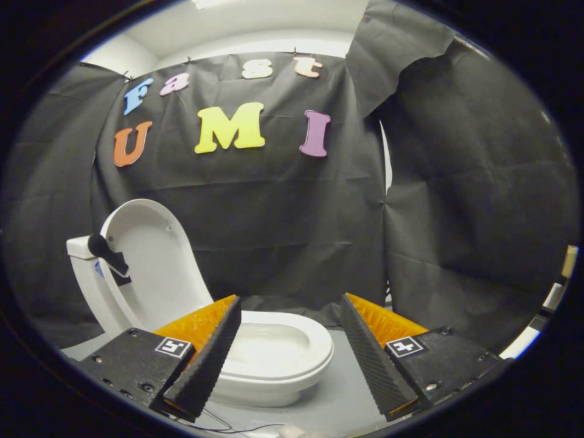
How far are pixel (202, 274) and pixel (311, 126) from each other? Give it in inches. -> 45.9 inches
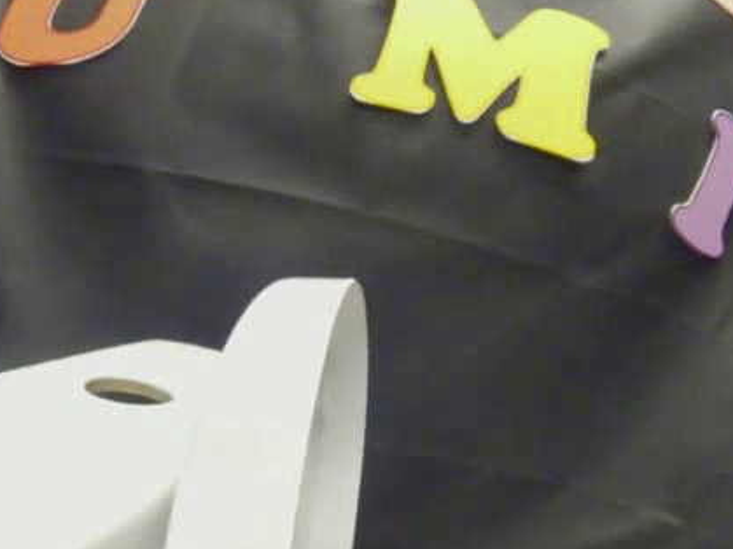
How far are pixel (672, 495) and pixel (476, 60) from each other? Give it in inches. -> 36.7 inches
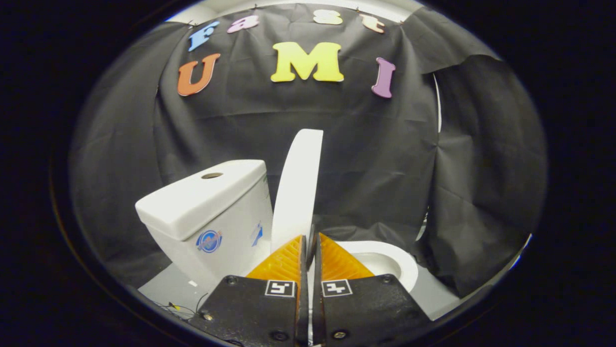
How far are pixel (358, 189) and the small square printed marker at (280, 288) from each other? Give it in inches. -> 40.1 inches
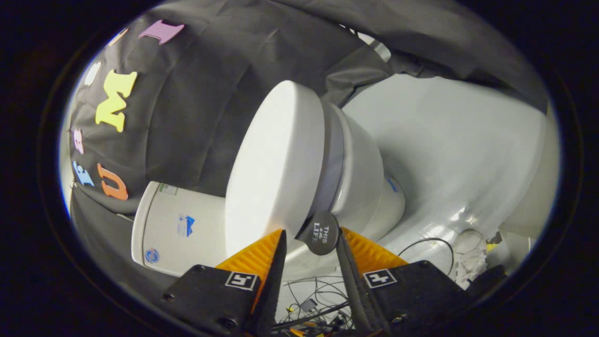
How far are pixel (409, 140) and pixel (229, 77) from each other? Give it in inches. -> 35.2 inches
